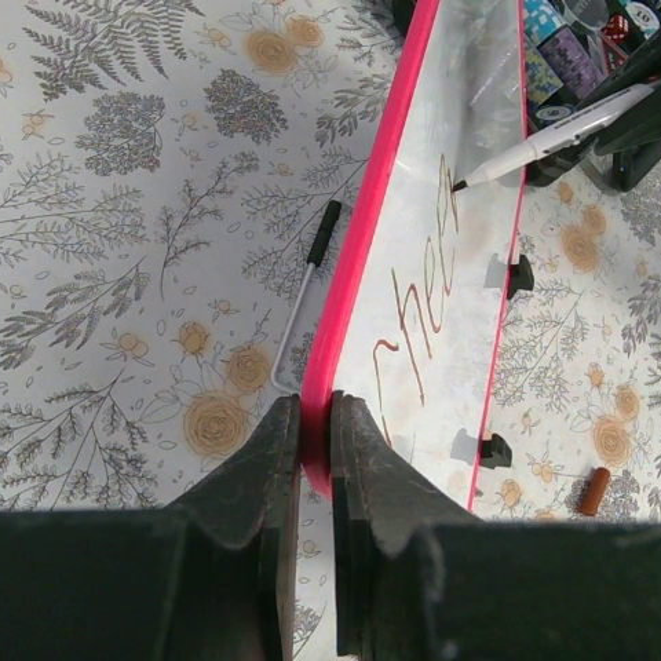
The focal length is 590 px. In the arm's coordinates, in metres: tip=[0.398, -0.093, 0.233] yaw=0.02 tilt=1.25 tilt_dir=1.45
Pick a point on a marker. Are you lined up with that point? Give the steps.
Marker: pixel (598, 116)
Spot straight below the gripper: (182, 488)
Gap right in the image ≈ 0.114 m
Gap up in the image ≈ 0.126 m
Image right, in the arm's axes = (cos(yaw), sin(yaw)) = (cos(0.02), sin(0.02)) = (1.000, 0.020)
Image up, in the arm's axes = (-sin(yaw), cos(yaw)) = (-0.020, 1.000)
Move = gap right · image right + gap up · image up = 0.114 · (1.000, 0.020) + 0.126 · (-0.020, 1.000) = (0.111, 0.128) m
Goal = tip + move = (0.398, -0.093) + (0.111, 0.128) = (0.509, 0.035) m
Length of the move = √(0.111² + 0.128²) = 0.169 m
Lined up (within 0.02 m)? 0.169 ≥ 0.02, so no
